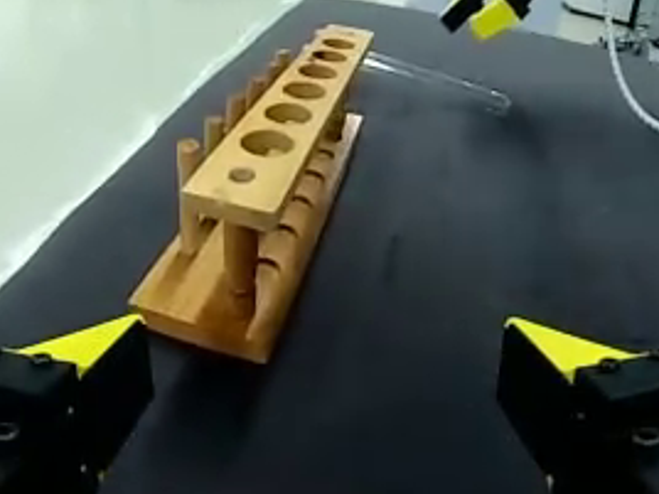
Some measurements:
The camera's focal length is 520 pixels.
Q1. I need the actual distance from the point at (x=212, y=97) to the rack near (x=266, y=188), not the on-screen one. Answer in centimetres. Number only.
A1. 30.5

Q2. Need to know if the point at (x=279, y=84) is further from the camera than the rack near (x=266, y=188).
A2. Yes

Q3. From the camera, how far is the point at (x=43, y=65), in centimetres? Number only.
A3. 261.6

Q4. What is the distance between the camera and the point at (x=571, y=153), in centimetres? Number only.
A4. 43.1

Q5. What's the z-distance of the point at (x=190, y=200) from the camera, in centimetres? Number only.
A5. 18.2

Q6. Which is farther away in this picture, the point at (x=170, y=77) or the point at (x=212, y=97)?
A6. point at (x=170, y=77)

